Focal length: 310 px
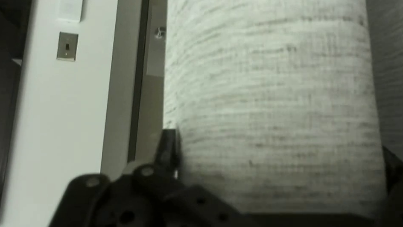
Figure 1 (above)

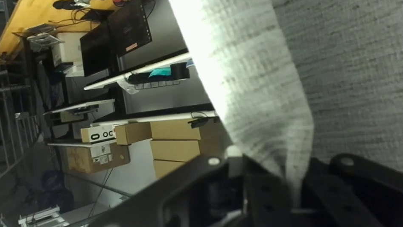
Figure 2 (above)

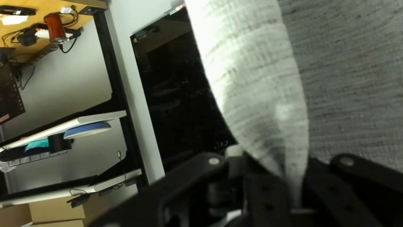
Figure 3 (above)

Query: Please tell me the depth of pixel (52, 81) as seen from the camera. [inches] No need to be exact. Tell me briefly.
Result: About 92 inches from the camera.
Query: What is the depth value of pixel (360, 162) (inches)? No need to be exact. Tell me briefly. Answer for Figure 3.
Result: 5 inches.
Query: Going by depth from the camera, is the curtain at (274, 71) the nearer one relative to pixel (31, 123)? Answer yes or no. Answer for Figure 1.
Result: yes
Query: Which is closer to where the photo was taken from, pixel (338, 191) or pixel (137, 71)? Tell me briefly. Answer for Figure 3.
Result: The nearer one is pixel (338, 191).
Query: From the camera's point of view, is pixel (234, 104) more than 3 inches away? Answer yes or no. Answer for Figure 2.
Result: yes
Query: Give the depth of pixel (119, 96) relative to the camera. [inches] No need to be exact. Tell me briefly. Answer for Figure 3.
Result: Close to 73 inches.
